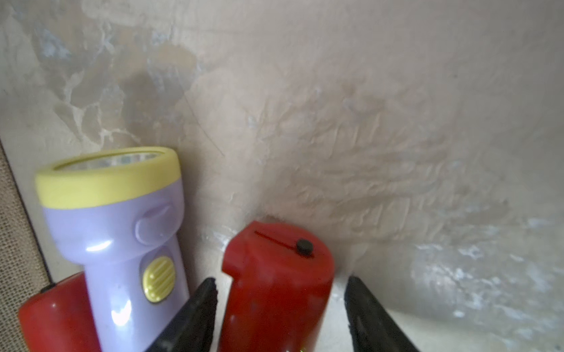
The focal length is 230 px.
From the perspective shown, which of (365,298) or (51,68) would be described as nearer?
(365,298)

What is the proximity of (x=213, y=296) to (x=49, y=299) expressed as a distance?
9.0cm

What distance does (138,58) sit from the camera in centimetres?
10.5

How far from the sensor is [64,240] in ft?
0.250

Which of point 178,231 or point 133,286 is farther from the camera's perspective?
point 178,231

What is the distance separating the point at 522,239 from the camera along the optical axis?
0.077m

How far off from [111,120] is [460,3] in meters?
0.154

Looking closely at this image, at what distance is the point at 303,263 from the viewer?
81 mm

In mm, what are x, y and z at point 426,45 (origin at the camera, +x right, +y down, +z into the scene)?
(47, -40, 73)

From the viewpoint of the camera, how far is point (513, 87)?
2.71 inches

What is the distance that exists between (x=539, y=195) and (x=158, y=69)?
6.02 inches

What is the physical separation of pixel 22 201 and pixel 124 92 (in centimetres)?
12.2

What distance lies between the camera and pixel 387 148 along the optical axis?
83 millimetres

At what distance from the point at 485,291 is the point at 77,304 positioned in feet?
0.603

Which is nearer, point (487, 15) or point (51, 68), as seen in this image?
point (487, 15)

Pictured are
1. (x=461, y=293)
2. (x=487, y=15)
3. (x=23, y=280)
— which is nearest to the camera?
(x=487, y=15)

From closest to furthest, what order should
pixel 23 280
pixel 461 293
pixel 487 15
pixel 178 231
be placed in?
1. pixel 487 15
2. pixel 461 293
3. pixel 178 231
4. pixel 23 280

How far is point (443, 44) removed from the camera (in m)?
0.071

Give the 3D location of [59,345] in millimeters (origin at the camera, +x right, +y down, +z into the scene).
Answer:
(-108, 76, 113)

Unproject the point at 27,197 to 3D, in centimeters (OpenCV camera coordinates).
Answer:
(-17.2, 1.4, 15.3)

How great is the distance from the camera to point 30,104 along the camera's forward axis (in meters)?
0.133

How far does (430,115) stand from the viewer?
77 mm
